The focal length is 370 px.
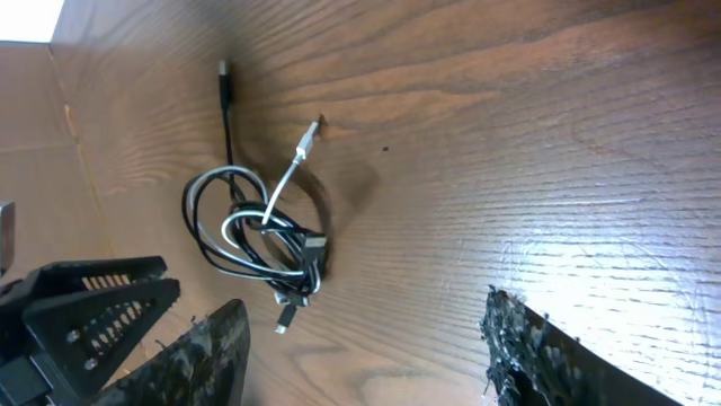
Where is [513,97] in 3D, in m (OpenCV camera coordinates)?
(0.076, -0.051, 0.178)

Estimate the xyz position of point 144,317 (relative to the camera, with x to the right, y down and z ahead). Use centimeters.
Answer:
(-14.1, 7.7, 24.2)

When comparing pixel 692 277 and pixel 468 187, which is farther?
pixel 468 187

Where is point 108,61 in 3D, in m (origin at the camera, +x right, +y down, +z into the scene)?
(-0.382, -0.215, 0.557)

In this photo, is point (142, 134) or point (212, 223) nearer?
point (212, 223)

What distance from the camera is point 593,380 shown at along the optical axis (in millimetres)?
55

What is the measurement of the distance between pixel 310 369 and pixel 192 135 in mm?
291

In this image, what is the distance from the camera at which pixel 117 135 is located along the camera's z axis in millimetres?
616

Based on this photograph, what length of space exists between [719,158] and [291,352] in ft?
1.222

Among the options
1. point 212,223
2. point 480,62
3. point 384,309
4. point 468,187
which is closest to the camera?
point 480,62

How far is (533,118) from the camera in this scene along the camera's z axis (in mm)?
174

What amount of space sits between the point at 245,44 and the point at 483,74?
21.7 centimetres

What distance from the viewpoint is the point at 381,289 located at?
10.74 inches

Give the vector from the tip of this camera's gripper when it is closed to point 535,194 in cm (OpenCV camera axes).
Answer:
(8.9, -3.8, 8.6)

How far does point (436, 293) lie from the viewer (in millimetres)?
239

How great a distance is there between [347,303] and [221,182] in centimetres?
20.1

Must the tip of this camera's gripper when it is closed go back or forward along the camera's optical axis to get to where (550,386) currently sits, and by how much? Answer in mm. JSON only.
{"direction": "back", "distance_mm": 30}

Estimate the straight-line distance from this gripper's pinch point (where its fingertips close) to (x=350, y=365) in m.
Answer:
0.253

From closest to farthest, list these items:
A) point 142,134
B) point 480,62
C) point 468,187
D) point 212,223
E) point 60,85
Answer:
1. point 480,62
2. point 468,187
3. point 212,223
4. point 142,134
5. point 60,85

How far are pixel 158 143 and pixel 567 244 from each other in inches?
19.86

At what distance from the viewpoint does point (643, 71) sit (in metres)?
0.142

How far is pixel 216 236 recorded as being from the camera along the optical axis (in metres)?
0.444

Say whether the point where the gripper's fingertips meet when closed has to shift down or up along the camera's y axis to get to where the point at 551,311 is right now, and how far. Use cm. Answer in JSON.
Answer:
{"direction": "down", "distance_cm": 2.3}

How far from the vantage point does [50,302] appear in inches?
8.22

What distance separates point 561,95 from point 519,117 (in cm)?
2.0

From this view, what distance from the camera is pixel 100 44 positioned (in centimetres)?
56.2
